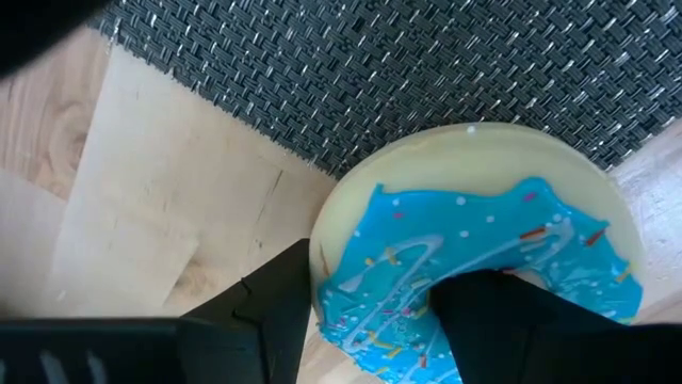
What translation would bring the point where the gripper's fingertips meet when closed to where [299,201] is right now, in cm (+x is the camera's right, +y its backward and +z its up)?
(-2.4, -0.1, 1.7)

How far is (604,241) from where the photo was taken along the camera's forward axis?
7.9cm

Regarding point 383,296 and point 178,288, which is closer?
point 383,296

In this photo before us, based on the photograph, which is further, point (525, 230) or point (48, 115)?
point (48, 115)

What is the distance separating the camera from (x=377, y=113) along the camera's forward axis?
0.299ft

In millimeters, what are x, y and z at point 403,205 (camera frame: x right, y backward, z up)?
(13, -77, -2)

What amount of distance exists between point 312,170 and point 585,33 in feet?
0.244

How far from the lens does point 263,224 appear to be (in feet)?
0.385

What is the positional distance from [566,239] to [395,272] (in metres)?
0.039

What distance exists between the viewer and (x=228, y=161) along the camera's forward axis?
0.105m

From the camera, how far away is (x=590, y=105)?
83mm

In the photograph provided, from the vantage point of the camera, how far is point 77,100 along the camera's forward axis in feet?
0.329

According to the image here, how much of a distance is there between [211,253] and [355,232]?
7.0 cm

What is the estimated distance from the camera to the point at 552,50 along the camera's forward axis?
78 mm

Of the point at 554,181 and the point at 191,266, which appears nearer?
the point at 554,181

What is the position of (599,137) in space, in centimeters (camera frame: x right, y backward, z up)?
(6.5, -8.7, 1.5)

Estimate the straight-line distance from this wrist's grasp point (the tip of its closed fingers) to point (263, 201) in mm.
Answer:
40

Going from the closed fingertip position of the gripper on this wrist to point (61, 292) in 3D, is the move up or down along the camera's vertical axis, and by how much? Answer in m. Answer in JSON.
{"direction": "down", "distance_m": 0.025}

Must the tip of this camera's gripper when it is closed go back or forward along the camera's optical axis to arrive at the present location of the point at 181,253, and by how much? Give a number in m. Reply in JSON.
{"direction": "forward", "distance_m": 0.021}

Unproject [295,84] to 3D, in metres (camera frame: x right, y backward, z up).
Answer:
(-0.012, -0.090, 0.029)

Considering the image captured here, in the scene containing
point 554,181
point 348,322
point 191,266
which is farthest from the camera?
point 191,266

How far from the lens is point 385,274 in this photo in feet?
0.277

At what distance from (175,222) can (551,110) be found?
12.1 centimetres

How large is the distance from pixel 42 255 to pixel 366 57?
154 mm

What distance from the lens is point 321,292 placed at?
9.2cm

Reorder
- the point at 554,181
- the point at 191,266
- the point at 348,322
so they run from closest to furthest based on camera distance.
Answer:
the point at 554,181
the point at 348,322
the point at 191,266
